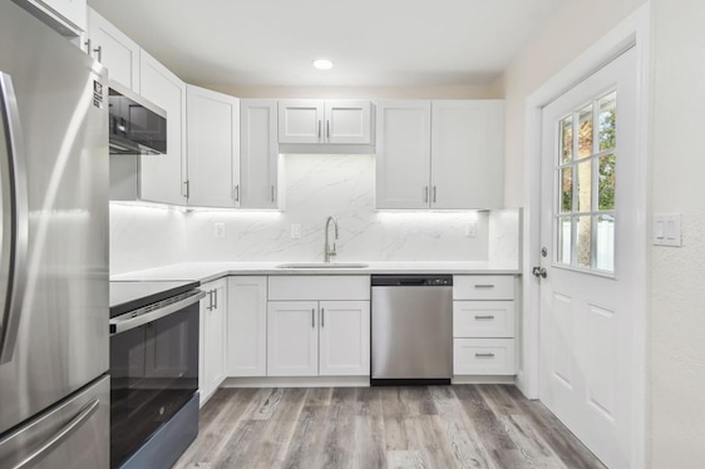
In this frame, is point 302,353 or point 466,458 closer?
point 466,458

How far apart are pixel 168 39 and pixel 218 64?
1.43 feet

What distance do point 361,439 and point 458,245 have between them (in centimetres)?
188

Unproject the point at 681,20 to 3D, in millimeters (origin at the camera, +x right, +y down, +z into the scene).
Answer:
(1156, -751, 1325)

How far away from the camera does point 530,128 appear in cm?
259

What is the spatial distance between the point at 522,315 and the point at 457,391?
2.36 feet

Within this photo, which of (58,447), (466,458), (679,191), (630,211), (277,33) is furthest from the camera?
(277,33)

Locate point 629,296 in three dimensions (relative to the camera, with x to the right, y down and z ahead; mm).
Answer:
(1198, 268, 1666)

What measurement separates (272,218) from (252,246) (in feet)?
0.99

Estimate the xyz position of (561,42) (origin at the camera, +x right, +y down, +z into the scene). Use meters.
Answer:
(1.19, -1.10, 2.18)

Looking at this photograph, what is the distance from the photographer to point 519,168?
280 cm

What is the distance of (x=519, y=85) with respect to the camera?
2797 mm

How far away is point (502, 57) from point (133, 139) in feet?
8.17

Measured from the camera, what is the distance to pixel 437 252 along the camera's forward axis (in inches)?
138

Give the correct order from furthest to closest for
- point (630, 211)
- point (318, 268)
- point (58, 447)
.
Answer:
point (318, 268) → point (630, 211) → point (58, 447)

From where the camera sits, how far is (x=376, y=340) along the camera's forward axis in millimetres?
2899

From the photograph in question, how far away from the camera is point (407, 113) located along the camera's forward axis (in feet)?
10.4

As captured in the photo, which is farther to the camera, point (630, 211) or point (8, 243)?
point (630, 211)

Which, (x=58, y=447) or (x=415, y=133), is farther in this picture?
(x=415, y=133)

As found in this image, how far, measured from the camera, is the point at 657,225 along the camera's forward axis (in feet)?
4.75

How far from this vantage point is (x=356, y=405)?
263 cm

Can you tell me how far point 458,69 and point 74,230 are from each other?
2822 millimetres

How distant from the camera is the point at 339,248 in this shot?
353 centimetres
